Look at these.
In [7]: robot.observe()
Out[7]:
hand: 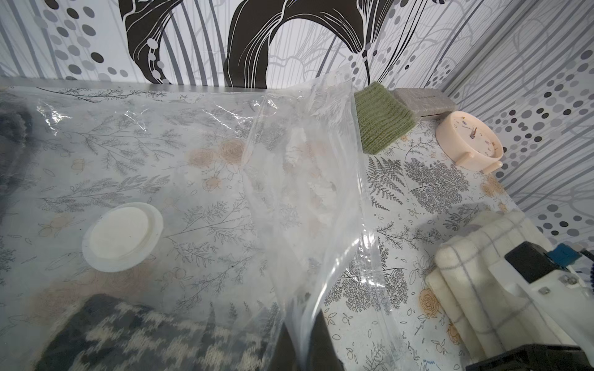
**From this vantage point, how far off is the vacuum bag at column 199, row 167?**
I'd say 26.0 cm.

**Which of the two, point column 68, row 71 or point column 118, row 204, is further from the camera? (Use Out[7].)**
The farther one is point column 68, row 71.

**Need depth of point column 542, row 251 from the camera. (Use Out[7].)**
Somewhere near 20.1 cm.

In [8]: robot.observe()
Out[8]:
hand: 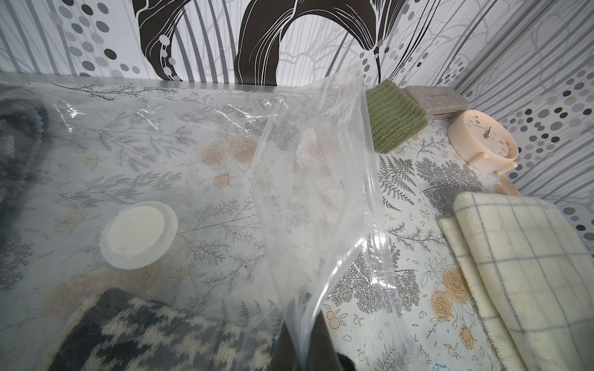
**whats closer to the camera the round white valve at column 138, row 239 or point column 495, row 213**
The round white valve at column 138, row 239 is closer.

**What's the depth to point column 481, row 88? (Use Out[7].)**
49.4 cm.

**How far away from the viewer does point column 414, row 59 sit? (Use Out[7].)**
45.4 cm.

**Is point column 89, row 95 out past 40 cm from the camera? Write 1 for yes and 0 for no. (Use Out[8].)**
0

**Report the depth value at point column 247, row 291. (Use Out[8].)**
I'd estimate 20.6 cm.

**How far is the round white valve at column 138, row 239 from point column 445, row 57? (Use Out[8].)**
Somewhere around 62.5 cm.

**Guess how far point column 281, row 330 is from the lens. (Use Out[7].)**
I'd estimate 7.2 cm.

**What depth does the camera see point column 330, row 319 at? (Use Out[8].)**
It's 21.4 cm away.

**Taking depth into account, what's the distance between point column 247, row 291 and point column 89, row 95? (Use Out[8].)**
It comes to 29.9 cm.

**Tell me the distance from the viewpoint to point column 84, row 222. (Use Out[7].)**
It's 20.0 cm away.

